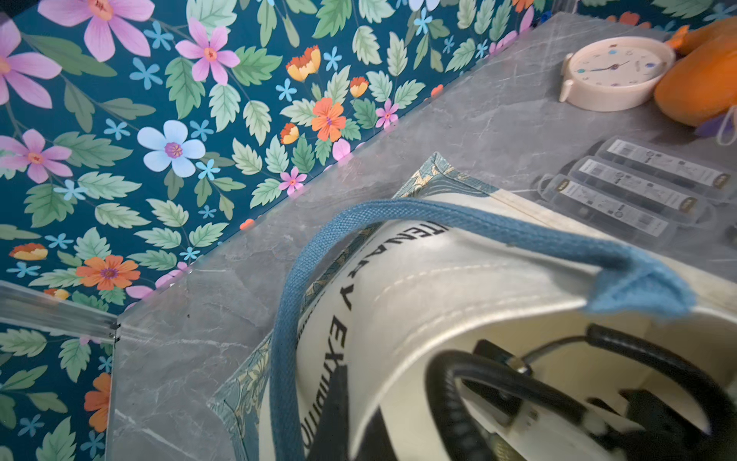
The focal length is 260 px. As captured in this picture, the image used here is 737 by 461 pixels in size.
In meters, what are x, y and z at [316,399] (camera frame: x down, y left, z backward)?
(0.071, 0.018, -0.118)

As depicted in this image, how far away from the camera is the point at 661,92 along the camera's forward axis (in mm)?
368

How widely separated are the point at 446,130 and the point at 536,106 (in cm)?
15.7

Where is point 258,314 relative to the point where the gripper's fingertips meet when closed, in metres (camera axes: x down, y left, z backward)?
(0.075, 0.160, -0.328)

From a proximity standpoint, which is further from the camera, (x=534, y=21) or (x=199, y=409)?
(x=534, y=21)

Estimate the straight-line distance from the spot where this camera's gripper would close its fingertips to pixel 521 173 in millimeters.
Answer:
426

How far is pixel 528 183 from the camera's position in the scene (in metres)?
0.391

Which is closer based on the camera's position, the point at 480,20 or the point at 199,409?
the point at 199,409

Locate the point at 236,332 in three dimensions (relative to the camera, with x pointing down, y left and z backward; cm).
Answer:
(15.2, 19.5, -41.9)

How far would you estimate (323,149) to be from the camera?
535 millimetres

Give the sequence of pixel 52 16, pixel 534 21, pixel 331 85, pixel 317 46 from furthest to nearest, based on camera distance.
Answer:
pixel 534 21 > pixel 331 85 > pixel 317 46 > pixel 52 16

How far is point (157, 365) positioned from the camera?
17.14 inches

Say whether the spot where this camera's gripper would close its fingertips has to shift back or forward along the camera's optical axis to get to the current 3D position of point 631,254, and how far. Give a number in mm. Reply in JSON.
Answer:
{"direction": "back", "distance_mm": 18}

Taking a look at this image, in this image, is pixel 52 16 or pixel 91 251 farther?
pixel 91 251

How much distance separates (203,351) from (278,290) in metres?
0.149

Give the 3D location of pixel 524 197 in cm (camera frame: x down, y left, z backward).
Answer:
(-4.9, -25.1, -38.3)

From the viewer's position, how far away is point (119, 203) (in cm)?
42.1

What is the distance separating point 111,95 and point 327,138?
0.324m

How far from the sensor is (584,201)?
35.2 centimetres

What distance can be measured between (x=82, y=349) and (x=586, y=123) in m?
0.959

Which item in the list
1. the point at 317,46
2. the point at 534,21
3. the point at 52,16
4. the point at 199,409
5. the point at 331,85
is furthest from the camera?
the point at 534,21

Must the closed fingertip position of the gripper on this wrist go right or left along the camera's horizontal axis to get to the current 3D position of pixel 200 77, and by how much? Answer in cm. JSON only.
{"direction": "left", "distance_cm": 22.7}

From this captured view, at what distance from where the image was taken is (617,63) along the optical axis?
41.5 cm

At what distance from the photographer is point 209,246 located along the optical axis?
0.541 meters

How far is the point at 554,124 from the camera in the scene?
0.431m

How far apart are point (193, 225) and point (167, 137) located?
16.3cm

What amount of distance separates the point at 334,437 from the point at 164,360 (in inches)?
20.17
